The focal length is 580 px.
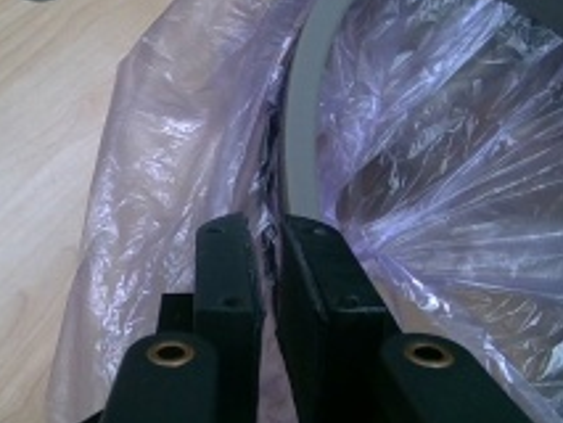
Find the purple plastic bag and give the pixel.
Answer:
(167, 167)

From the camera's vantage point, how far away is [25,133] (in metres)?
0.362

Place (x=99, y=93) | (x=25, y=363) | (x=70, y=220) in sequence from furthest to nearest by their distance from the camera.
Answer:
(x=99, y=93) → (x=70, y=220) → (x=25, y=363)

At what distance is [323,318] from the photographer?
7.8cm

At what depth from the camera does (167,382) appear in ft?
0.217

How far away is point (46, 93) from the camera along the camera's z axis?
0.379 m

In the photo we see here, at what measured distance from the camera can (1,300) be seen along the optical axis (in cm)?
32.2

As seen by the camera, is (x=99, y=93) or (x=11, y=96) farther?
(x=99, y=93)

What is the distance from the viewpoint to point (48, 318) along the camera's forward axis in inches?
13.05

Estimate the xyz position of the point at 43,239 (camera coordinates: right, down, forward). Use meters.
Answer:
(-0.149, 0.017, 0.346)

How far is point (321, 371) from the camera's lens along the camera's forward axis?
8.0 cm

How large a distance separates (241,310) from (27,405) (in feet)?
0.943

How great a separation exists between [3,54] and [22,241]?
13.4 centimetres

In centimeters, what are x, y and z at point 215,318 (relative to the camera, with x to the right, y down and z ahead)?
(-0.9, 1.5, 7.8)

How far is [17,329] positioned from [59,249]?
55mm

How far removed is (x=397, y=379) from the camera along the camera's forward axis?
69mm

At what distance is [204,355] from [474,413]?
0.032 m

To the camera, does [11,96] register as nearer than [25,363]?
No
